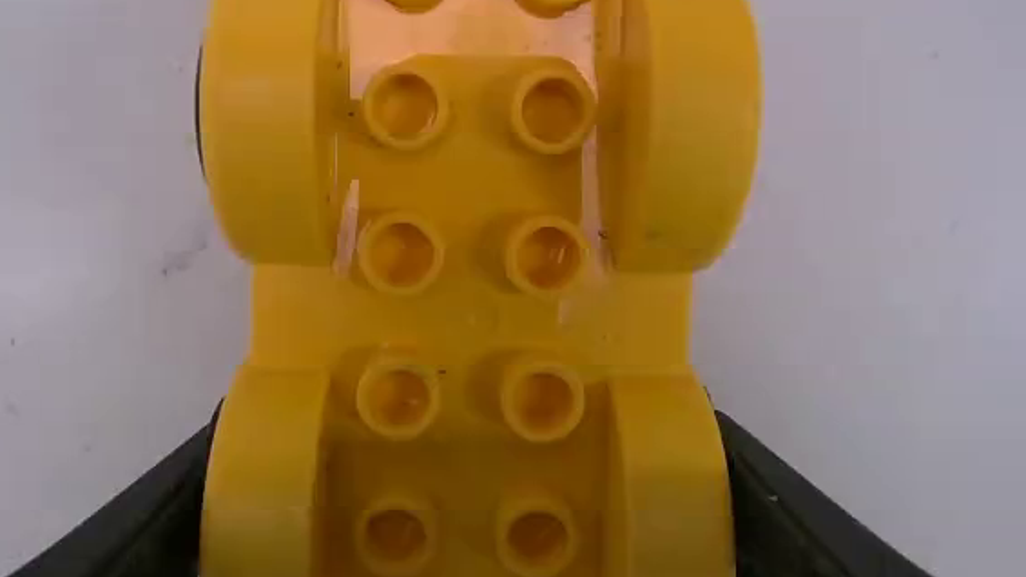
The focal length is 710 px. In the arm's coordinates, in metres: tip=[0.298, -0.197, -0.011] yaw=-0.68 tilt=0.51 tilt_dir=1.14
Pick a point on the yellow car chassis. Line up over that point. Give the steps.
Yellow car chassis: at (474, 336)
Spot straight below the gripper: (465, 454)
Error right in the picture ≈ 0.003 m
Error up in the picture ≈ 0.019 m
Picture right, in the arm's axes = (cos(yaw), sin(yaw)) = (cos(-0.68), sin(-0.68)) = (0.778, -0.629)
Picture up, in the arm's axes = (-sin(yaw), cos(yaw)) = (0.629, 0.778)
Move = error right × picture right + error up × picture up = 0.003 × (0.778, -0.629) + 0.019 × (0.629, 0.778) = (0.014, 0.013) m
Target = tip + move = (0.298, -0.197) + (0.014, 0.013) = (0.312, -0.184) m
Length of the move = √(0.014² + 0.013²) = 0.019 m
Already lined up (within 0.02 m)? 0.019 < 0.02, so yes
